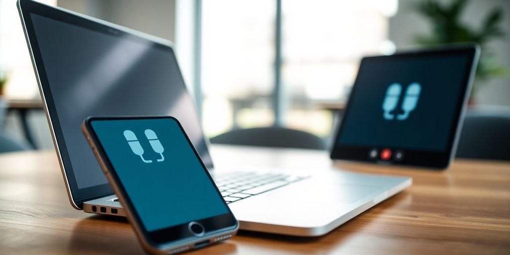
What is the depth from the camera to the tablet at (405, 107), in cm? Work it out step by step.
Edges: (330, 157), (477, 45)
Actual size across the view ≈ 41.7 cm
Size in pixels = √((477 - 330)² + (157 - 45)²) = 185 px
Focal length ≈ 450 px
Distance from the camera = focal length × actual size / size in pixels = 450 × 41.7 / 185 = 101.4 cm
